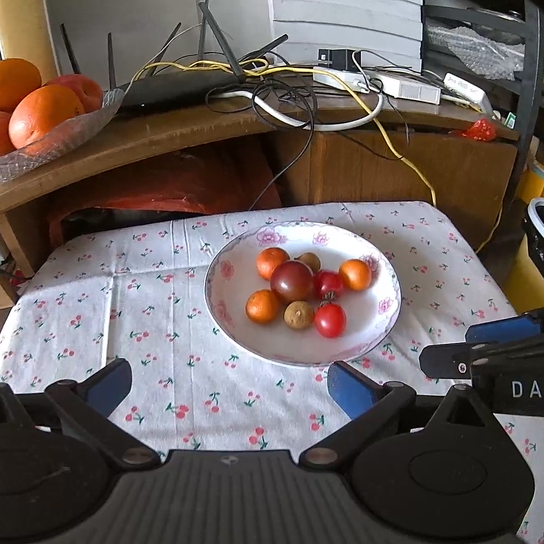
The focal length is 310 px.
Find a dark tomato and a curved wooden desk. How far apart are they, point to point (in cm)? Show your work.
Dark tomato: at (292, 281), depth ≈ 26.9 cm
Curved wooden desk: at (152, 134), depth ≈ 29.1 cm
Gap in the image plane ≈ 20.6 cm
Depth gap = 29.1 − 26.9 = 2.2 cm
Distance = √(gap in the image plane² + depth gap²) = √(20.6² + 2.2²) = 20.7 cm
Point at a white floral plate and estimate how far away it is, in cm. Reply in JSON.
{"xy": [365, 331], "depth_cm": 25.2}
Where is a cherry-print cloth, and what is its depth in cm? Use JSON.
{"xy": [152, 318], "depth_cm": 30.3}
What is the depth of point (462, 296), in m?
0.275
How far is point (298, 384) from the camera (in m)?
0.244
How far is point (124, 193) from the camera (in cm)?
39.5
